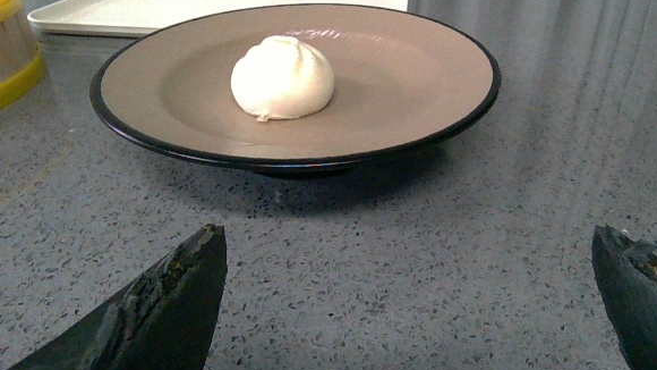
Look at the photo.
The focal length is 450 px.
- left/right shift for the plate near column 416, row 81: Right 2.4 centimetres
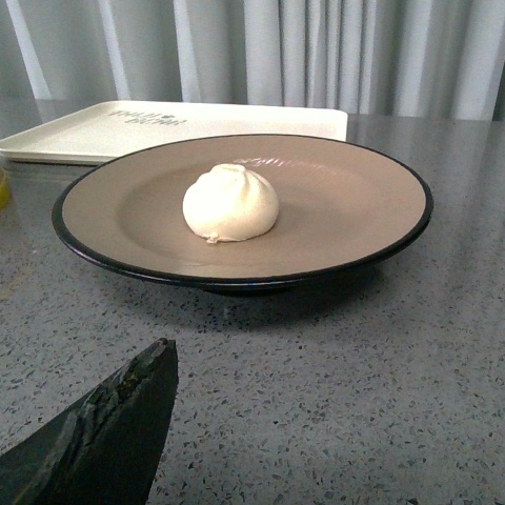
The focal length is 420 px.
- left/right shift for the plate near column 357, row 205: Right 2.6 centimetres
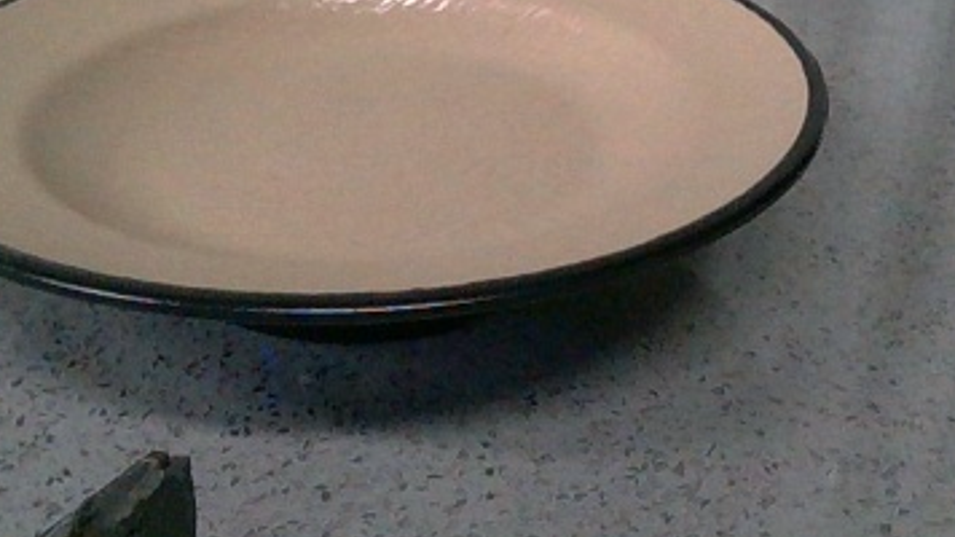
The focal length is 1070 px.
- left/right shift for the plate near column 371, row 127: Left 5.0 centimetres
